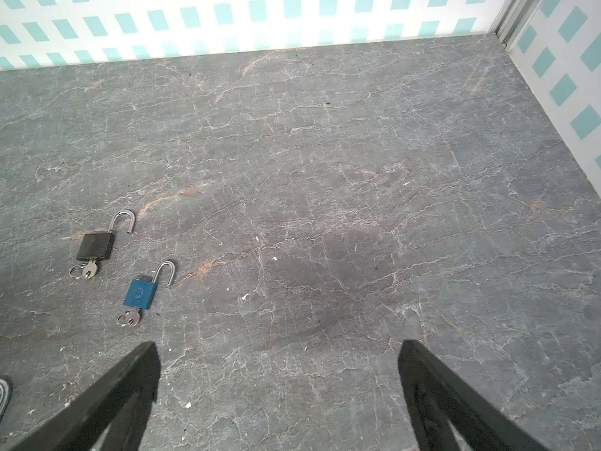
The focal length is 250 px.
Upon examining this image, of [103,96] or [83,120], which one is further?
[103,96]

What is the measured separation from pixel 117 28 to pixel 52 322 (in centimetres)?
47.8

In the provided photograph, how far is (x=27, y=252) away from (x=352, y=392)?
38.3 centimetres

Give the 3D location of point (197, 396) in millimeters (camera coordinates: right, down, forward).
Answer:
(-90, 138, 217)

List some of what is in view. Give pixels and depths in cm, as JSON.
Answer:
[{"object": "blue padlock", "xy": [139, 292], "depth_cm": 24.4}, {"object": "black padlock", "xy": [95, 245], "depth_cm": 26.6}]

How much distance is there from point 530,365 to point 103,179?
1.615 feet

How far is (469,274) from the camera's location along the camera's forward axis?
10.30 inches

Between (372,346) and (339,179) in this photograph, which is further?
(339,179)

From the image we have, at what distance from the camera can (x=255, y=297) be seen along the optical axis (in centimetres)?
25.3

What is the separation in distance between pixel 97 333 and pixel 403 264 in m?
0.313

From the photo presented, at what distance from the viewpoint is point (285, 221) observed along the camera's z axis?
28.8 cm

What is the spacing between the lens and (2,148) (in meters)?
0.346

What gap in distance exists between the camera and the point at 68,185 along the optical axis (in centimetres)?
31.5

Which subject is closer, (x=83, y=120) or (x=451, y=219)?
(x=451, y=219)

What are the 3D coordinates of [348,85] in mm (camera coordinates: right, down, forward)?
(71, -200, 385)

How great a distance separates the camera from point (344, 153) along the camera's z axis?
12.96 inches

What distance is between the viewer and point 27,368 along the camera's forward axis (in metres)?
0.224

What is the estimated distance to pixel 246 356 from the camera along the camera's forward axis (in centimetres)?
23.0
